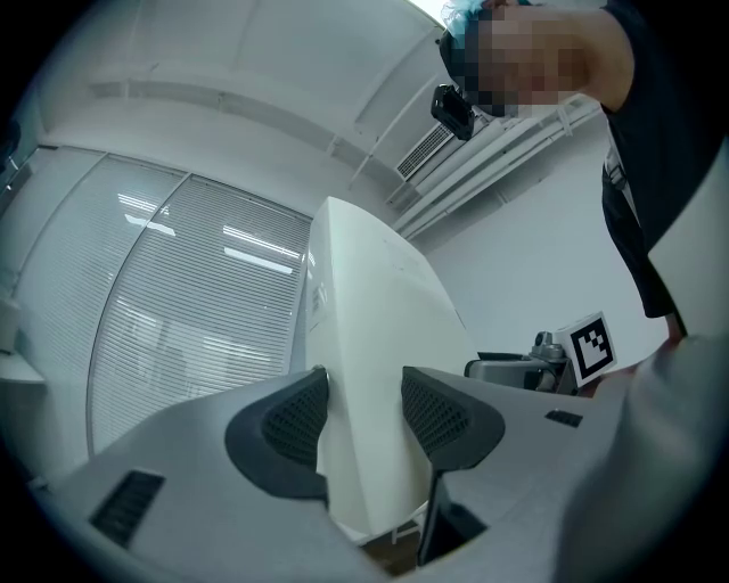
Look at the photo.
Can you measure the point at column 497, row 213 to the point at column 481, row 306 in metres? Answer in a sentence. Between the point at column 497, row 213 and the point at column 481, row 306, the distance is 0.97 m.
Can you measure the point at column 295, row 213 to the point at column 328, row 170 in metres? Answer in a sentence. Between the point at column 295, row 213 and the point at column 328, row 170, the distance is 0.83 m.
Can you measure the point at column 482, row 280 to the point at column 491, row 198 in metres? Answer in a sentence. Between the point at column 482, row 280 and the point at column 491, row 198, the distance is 0.95 m.
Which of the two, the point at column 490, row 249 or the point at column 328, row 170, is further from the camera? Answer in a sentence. Seen from the camera, of the point at column 490, row 249 and the point at column 328, row 170 the further one is the point at column 328, row 170.
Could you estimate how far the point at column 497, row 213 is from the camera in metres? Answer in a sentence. The depth of the point at column 497, row 213 is 1.40 m.
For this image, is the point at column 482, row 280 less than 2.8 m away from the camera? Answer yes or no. Yes
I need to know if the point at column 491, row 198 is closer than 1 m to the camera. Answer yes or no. No
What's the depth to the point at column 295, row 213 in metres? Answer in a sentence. The depth of the point at column 295, row 213 is 1.24 m.
